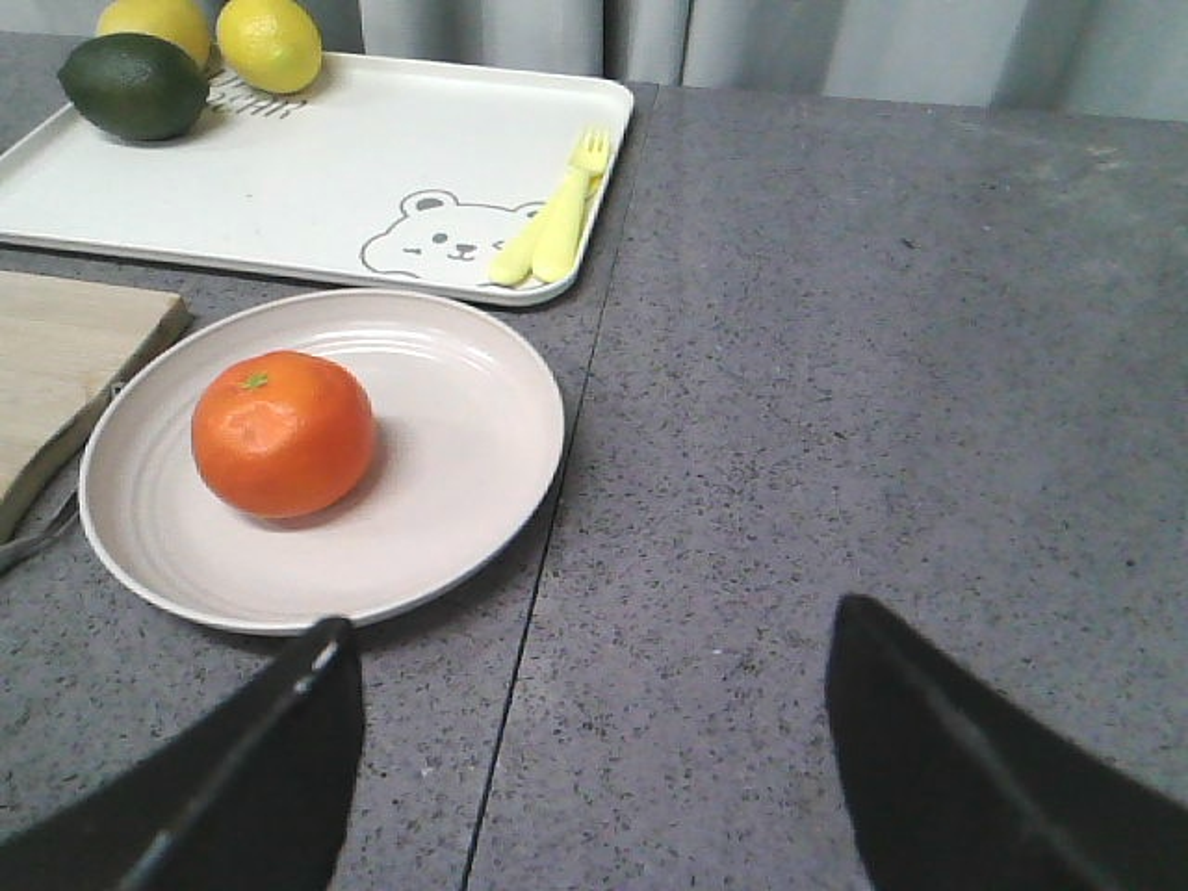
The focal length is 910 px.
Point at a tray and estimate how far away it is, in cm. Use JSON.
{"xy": [336, 184], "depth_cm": 57.9}
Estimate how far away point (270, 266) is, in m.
0.502
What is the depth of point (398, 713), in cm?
32.5
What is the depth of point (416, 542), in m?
0.376
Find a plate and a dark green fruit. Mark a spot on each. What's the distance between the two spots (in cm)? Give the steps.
Plate: pixel (464, 394), depth ≈ 44.0 cm
Dark green fruit: pixel (134, 84), depth ≈ 57.1 cm
Difference across the image ≈ 29.6 cm
Depth difference = 57.1 - 44.0 = 13.1 cm
Total distance = √(difference across the image² + depth difference²) = √(29.6² + 13.1²) = 32.4 cm
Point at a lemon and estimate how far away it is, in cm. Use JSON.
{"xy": [270, 38], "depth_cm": 61.9}
